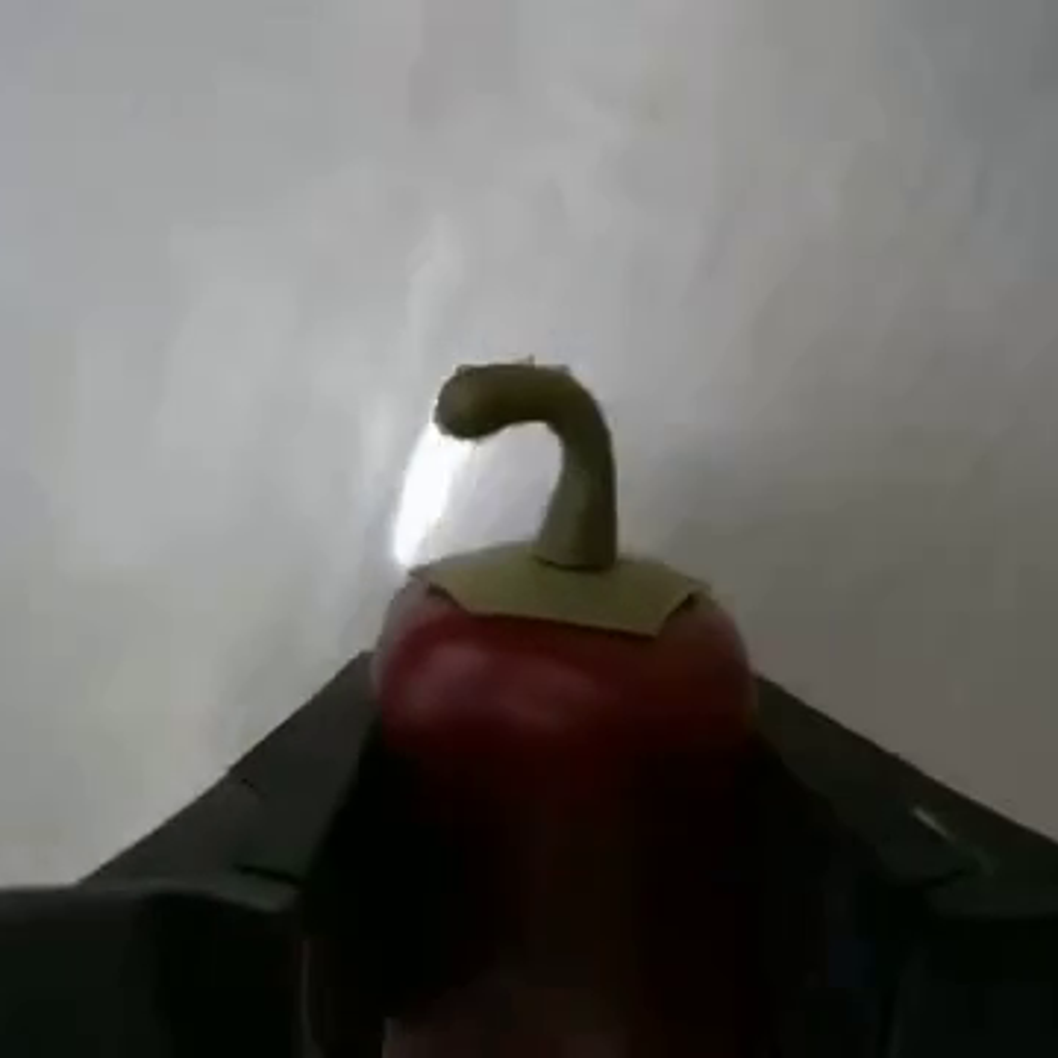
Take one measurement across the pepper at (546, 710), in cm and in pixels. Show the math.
Real size ≈ 3.3 cm
Edge pixels: (381, 714), (754, 706)
Apparent size = sqrt((754 - 381)^2 + (714 - 706)^2) = 373 px
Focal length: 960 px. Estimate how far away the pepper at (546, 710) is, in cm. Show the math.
Distance from the camera = focal length * real size / apparent size = 960 * 3.3 / 373 = 8.5 cm
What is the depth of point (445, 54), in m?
0.172
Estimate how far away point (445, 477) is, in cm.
17.3
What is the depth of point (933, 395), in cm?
16.0
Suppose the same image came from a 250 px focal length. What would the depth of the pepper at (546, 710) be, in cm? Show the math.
Distance from the camera = focal length * real size / apparent size = 250 * 3.3 / 373 = 2.2 cm
